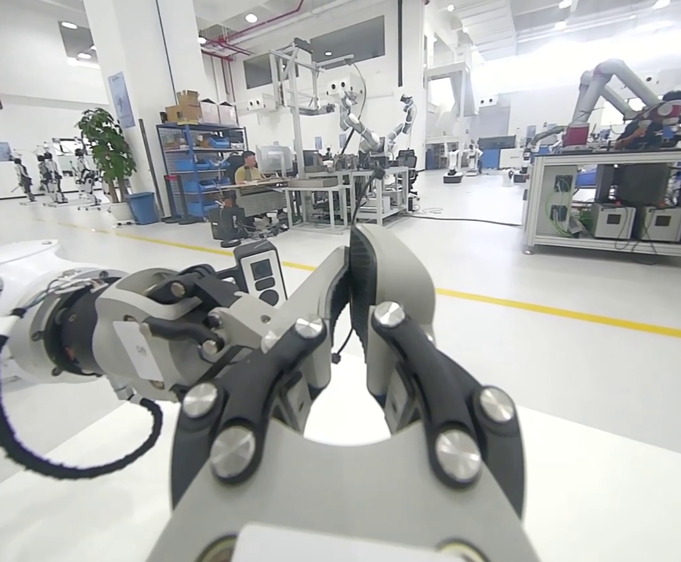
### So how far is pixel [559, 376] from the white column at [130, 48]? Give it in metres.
5.30 m.

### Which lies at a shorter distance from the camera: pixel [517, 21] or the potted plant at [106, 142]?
The potted plant at [106, 142].

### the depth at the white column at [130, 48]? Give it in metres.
3.39 m.

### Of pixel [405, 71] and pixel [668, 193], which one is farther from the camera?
Pixel [405, 71].

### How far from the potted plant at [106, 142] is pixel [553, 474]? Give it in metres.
5.41 m.

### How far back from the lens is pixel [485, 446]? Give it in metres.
0.07 m.

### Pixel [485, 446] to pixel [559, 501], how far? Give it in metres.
0.39 m.

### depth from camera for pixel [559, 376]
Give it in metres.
1.43 m.

